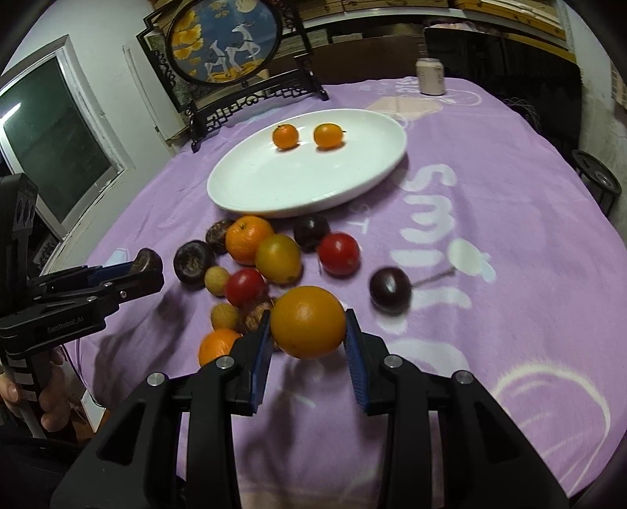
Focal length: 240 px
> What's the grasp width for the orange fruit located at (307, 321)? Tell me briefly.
The orange fruit located at (307, 321): about 0.034 m.
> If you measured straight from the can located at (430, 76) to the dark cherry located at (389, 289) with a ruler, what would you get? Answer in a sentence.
It comes to 0.522 m.
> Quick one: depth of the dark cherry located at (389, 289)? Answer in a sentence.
The depth is 0.138 m.
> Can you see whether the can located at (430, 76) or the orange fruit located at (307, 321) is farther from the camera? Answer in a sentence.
It would be the can.
